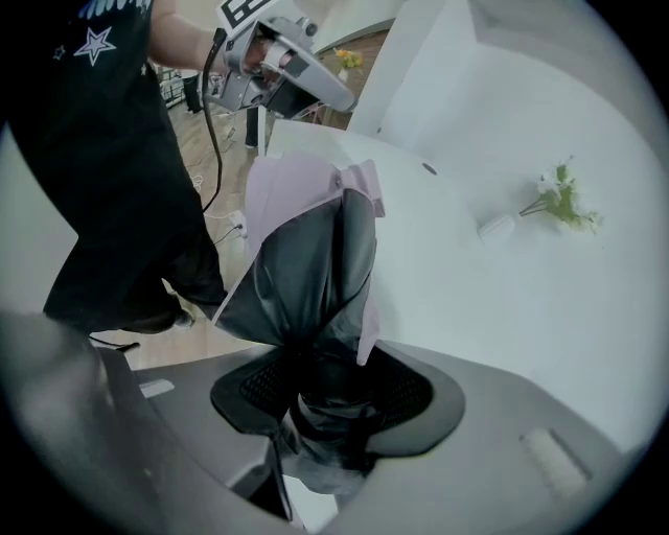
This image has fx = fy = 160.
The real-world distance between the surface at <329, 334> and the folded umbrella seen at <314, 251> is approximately 5 centimetres.
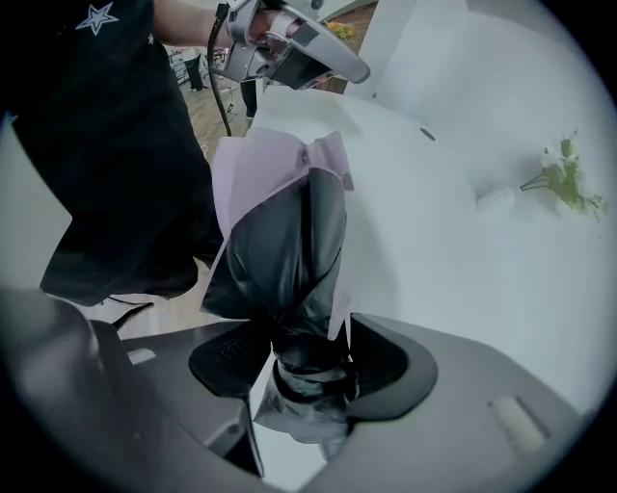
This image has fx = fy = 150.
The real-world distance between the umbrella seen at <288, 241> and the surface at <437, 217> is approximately 25 centimetres.
